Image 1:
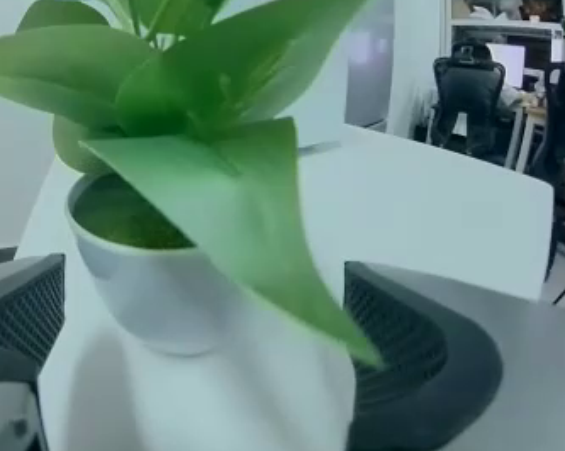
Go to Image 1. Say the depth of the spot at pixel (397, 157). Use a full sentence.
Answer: Looking through the camera, the spot at pixel (397, 157) is about 38.2 cm away.
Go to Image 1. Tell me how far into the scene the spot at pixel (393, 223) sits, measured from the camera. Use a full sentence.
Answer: Along the camera's viewing axis, the spot at pixel (393, 223) is 23.9 cm out.
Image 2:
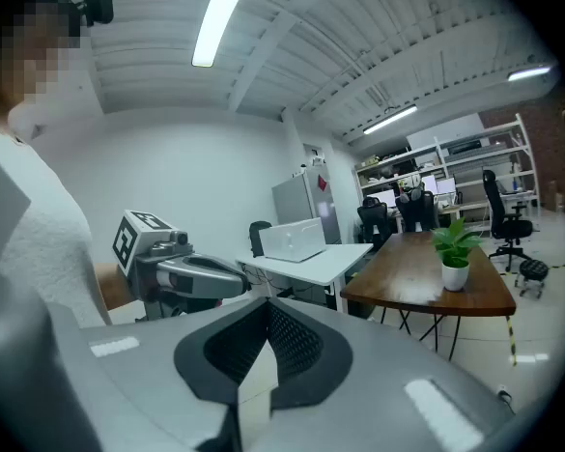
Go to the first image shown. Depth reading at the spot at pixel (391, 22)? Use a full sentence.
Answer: Seen from the camera, the spot at pixel (391, 22) lies at a depth of 85.8 cm.
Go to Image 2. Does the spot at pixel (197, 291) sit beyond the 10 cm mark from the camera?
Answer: yep
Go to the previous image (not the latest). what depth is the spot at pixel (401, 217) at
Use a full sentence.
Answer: The camera is separated from the spot at pixel (401, 217) by 24.7 cm.
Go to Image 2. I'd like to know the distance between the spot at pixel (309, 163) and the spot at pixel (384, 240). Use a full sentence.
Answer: The spot at pixel (309, 163) and the spot at pixel (384, 240) are 183.5 cm apart.
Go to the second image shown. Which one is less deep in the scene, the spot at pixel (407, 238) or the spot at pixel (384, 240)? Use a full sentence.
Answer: Between the spot at pixel (407, 238) and the spot at pixel (384, 240), the one closer to the camera is the spot at pixel (407, 238).
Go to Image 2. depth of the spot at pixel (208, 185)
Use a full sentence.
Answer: Looking through the camera, the spot at pixel (208, 185) is about 148.4 cm away.
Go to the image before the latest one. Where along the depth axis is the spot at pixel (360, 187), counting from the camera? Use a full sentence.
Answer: The range from the camera to the spot at pixel (360, 187) is 29.3 cm.
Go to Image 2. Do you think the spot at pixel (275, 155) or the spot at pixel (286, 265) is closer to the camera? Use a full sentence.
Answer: Looking at the spot at pixel (275, 155) and the spot at pixel (286, 265), the camera sits closer to the spot at pixel (286, 265).
